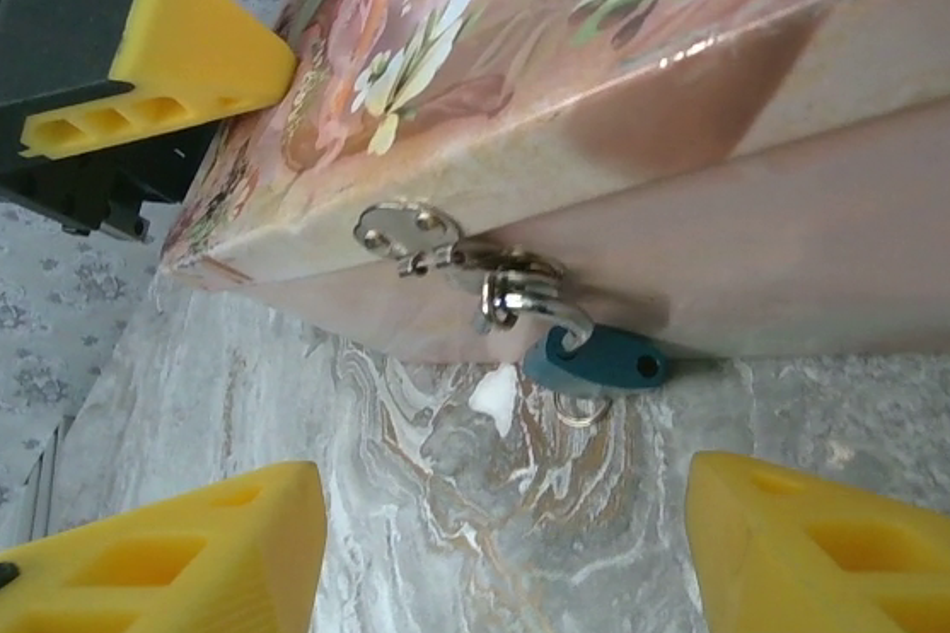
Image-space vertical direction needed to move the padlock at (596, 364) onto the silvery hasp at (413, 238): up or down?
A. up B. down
A
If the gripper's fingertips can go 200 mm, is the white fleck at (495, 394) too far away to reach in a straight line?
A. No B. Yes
A
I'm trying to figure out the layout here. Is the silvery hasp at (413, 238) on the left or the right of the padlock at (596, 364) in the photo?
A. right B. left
B
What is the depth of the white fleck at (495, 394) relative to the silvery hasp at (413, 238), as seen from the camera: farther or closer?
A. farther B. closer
A
